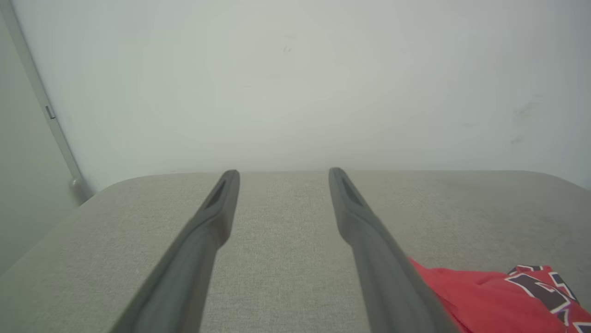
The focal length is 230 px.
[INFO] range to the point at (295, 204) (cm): 39.6
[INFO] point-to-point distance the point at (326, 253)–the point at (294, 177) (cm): 21.4
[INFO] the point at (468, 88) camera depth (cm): 62.8
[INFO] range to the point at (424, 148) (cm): 70.7
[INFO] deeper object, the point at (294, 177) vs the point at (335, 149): point at (335, 149)
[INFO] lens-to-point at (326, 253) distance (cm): 29.9
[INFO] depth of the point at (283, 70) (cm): 59.2
